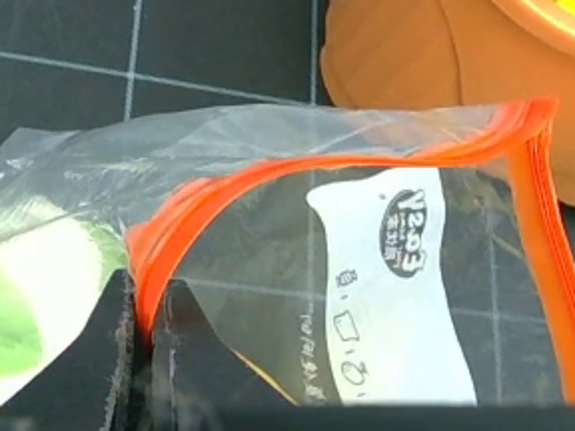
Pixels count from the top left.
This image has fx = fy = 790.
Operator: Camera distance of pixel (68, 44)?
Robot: 40.2 cm
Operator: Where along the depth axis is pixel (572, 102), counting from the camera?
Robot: 34.0 cm
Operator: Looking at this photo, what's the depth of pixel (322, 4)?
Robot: 46.8 cm
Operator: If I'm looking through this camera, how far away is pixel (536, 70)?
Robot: 32.5 cm
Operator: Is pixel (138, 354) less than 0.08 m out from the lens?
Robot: No
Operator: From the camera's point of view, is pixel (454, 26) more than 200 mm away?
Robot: Yes
